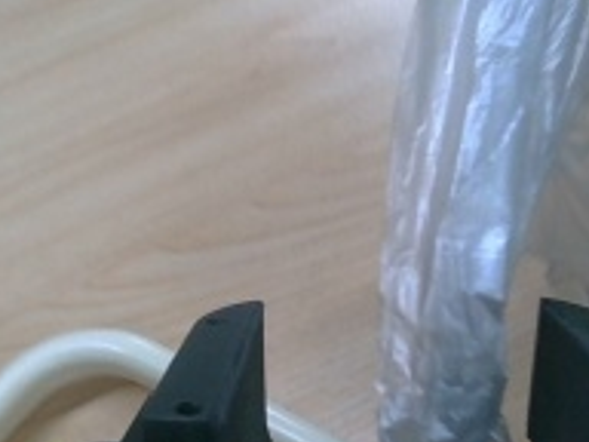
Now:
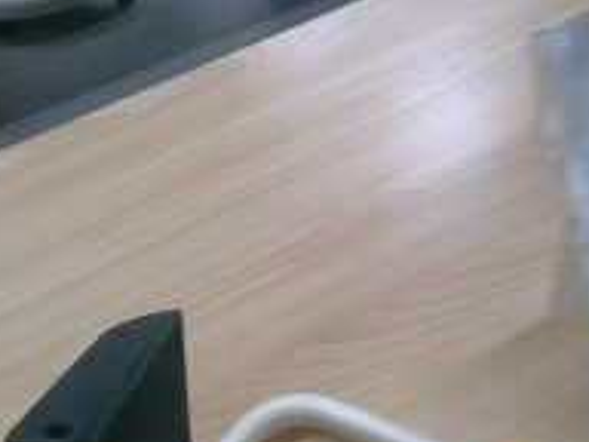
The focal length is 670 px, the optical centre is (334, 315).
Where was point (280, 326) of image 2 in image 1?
[110, 225]
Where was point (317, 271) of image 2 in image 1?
[173, 149]
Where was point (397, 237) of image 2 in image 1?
[289, 105]
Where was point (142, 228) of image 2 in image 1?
out of view
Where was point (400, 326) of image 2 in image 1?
[274, 232]
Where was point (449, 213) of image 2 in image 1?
[365, 73]
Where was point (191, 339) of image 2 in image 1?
out of view
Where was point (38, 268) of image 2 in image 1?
out of view
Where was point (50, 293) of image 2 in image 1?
out of view
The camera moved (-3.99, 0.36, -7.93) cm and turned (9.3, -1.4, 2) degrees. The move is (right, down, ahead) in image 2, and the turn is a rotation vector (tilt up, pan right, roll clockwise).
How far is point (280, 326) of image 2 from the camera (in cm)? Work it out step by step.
Match in image 1: (110, 225)
Lens distortion: small
Corrected for the turn = (110, 225) rotated by (-9.3, 1.4, -2) degrees = (129, 342)
Disparity in x = 129 - 280 = -151 px
Pixels from centre = 129 - 334 = -205 px
Depth = (focal length * move right - pixels from centre * move ahead) / disparity = (670 * (-3.99) - (-205) * (-7.93)) / (-151) = (-2673.3 - 1625.65) / (-151) = -4298.95 / (-151) = 28.5 cm
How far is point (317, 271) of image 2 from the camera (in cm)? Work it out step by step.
Match in image 1: (173, 149)
Lens distortion: small
Corrected for the turn = (173, 149) rotated by (-9.3, 1.4, -2) degrees = (190, 267)
Disparity in x = 190 - 317 = -127 px
Pixels from centre = 190 - 334 = -144 px
Depth = (focal length * move right - pixels from centre * move ahead) / disparity = (670 * (-3.99) - (-144) * (-7.93)) / (-127) = (-2673.3 - 1141.92) / (-127) = -3815.22 / (-127) = 30.0 cm
